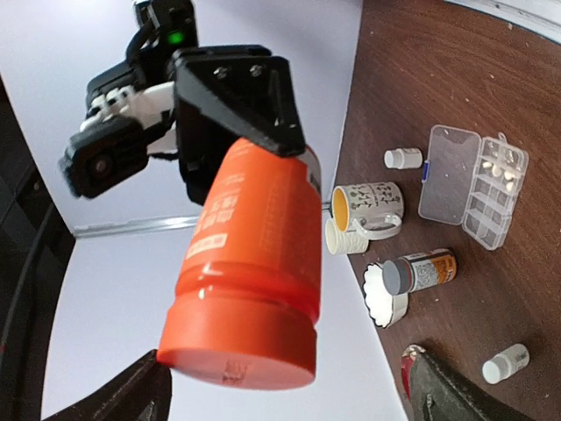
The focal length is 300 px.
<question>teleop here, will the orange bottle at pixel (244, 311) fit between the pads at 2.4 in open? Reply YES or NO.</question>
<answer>YES.</answer>
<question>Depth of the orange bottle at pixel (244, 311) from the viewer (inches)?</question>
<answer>3</answer>
